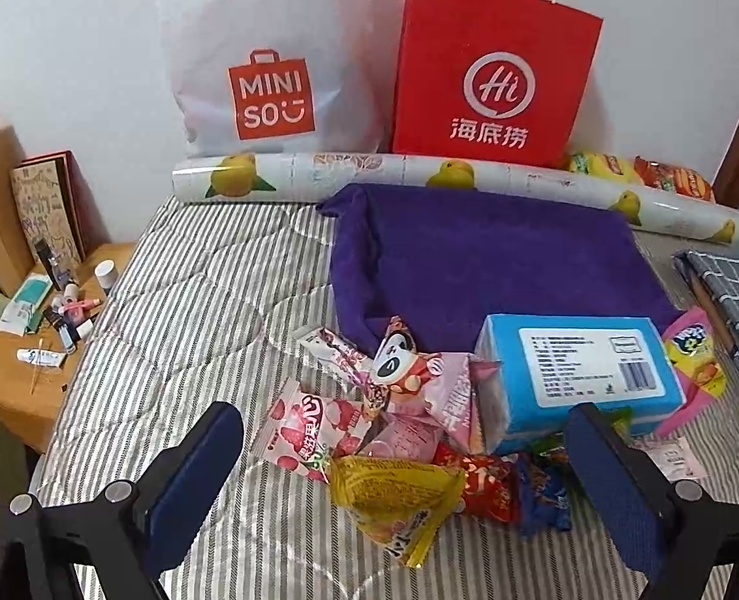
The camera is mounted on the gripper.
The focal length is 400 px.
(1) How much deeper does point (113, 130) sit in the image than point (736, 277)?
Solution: 13.7 cm
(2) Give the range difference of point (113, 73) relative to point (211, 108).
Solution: 5.9 cm
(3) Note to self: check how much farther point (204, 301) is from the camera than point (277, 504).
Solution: 12.0 cm
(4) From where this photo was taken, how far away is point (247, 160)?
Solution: 41.7 cm
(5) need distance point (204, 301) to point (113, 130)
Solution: 42.4 cm
